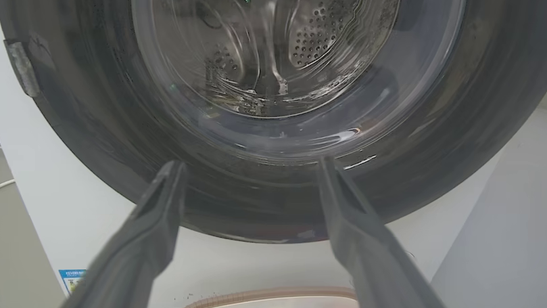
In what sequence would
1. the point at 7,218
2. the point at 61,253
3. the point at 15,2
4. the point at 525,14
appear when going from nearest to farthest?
the point at 15,2 < the point at 525,14 < the point at 61,253 < the point at 7,218

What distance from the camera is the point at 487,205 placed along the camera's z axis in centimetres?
86.5

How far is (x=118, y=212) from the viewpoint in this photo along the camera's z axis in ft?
1.328

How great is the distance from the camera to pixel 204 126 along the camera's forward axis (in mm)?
374

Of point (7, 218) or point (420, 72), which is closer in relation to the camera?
point (420, 72)

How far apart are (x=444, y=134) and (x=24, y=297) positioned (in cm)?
71.1

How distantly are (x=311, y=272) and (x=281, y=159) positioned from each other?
23.6 centimetres

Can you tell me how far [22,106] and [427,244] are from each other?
0.574m

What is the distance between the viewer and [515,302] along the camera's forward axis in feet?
2.071

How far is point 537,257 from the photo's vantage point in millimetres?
728

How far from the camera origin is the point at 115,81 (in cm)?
30.1

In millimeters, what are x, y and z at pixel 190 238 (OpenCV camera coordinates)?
(-113, 114, 446)

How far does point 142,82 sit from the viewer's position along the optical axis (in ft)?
1.050

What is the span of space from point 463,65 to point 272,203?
0.243m

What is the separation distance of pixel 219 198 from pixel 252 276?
7.90 inches

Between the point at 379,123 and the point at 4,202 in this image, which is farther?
the point at 4,202

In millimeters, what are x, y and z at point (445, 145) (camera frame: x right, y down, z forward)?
(183, -9, 355)

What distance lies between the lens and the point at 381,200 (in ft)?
1.247

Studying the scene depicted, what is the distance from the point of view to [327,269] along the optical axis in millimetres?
531

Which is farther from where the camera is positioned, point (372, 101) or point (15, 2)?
point (372, 101)

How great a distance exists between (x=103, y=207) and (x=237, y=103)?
0.205m

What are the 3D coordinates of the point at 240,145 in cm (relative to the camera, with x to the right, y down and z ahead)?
(-3.9, -1.0, 38.6)

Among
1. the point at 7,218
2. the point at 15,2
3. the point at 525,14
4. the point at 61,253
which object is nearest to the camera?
the point at 15,2
